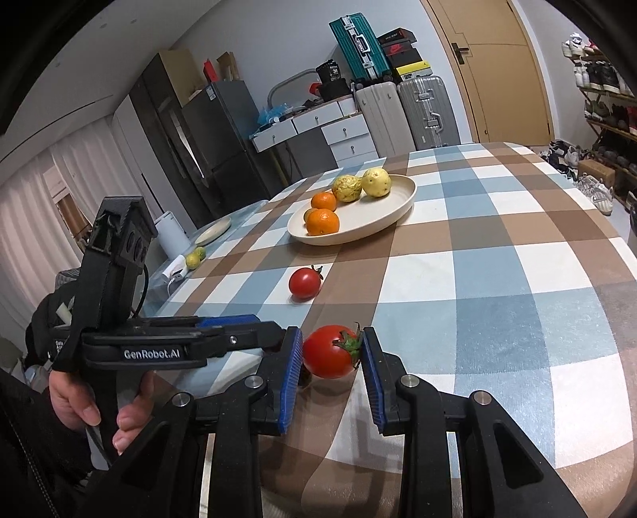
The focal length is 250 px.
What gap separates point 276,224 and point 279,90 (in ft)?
7.321

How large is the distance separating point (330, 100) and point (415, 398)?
206.1 cm

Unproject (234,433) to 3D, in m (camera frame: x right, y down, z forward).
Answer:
(-0.025, 0.042, 0.051)

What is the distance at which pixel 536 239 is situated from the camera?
17.7 centimetres

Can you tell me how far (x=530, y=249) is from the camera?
0.571 feet

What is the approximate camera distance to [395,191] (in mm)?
368

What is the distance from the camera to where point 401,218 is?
305 mm

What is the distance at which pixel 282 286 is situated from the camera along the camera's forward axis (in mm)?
284

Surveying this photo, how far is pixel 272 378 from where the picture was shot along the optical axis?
8.0 cm

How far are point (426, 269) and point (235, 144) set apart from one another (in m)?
2.250

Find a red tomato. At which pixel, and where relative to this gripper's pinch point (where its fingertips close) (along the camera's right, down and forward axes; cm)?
(329, 352), offset (-0.1, 0.1, -1.4)

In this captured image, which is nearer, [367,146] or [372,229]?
[372,229]

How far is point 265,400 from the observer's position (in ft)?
0.228

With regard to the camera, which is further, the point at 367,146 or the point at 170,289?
the point at 367,146

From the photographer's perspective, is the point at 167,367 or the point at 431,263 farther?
the point at 431,263

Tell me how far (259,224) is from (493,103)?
2391 mm

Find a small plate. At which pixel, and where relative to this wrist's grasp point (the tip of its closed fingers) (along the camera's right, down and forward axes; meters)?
(213, 233), offset (-0.507, -0.219, 0.841)

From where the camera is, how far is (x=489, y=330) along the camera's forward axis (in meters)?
0.140

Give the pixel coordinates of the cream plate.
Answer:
(382, 215)

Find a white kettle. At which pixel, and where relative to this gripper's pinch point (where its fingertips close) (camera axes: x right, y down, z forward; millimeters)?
[171, 233], offset (-784, -244, 886)

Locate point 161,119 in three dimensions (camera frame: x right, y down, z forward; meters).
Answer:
(-1.927, -1.784, 1.849)
